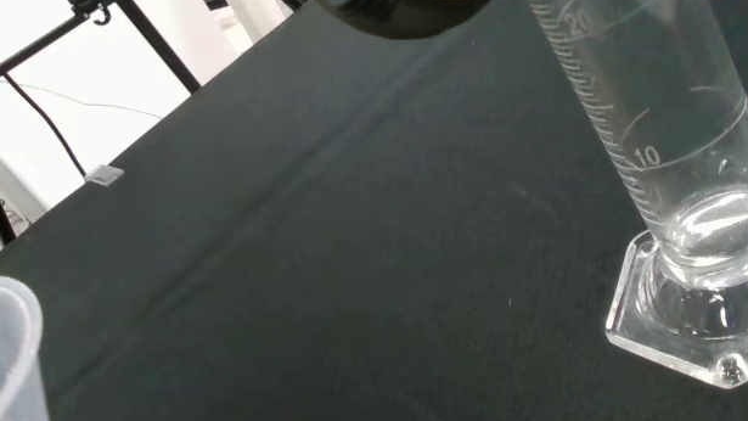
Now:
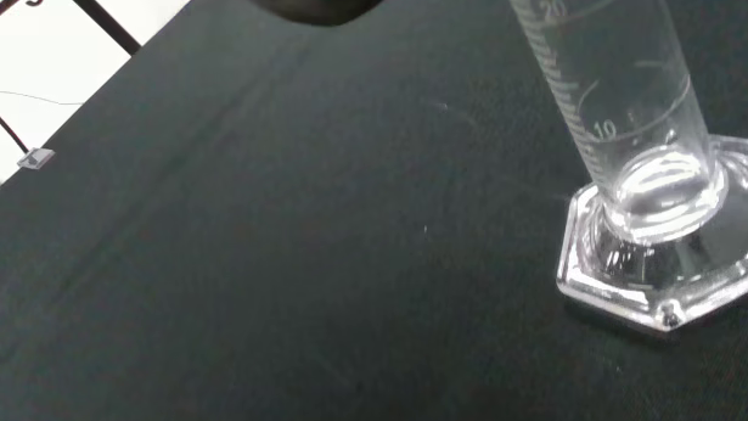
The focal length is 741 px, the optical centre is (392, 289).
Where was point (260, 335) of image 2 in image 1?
[354, 376]
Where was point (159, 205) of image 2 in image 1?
[243, 240]
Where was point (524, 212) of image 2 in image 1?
[602, 299]
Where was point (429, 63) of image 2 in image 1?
[508, 148]
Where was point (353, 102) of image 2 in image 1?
[434, 173]
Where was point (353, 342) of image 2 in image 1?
[445, 394]
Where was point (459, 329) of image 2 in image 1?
[544, 395]
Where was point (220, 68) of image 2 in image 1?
[296, 117]
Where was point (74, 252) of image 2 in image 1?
[157, 273]
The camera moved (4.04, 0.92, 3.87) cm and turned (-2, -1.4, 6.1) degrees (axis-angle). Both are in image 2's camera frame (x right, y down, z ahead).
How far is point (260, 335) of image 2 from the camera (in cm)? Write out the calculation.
Same point in image 1: (354, 376)
Lens distortion: small
Without the rotation = (354, 376) rotated by (2, 1.4, -6.1) degrees = (380, 352)
Disparity in x = 380 - 260 = 120 px
Pixels from centre = 380 - 392 = -12 px
Depth = (focal length * move right - pixels from centre * move ahead) / disparity = (741 * 4.04 - (-12) * 3.87) / 120 = (2993.64 - (-46.44)) / 120 = 3040.08 / 120 = 25.3 cm
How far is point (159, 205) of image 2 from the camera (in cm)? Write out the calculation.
Same point in image 1: (243, 240)
Lens distortion: small
Without the rotation = (243, 240) rotated by (2, 1.4, -6.1) degrees = (256, 229)
Disparity in x = 256 - 159 = 97 px
Pixels from centre = 256 - 392 = -136 px
Depth = (focal length * move right - pixels from centre * move ahead) / disparity = (741 * 4.04 - (-136) * 3.87) / 97 = (2993.64 - (-526.32)) / 97 = 3519.96 / 97 = 36.3 cm
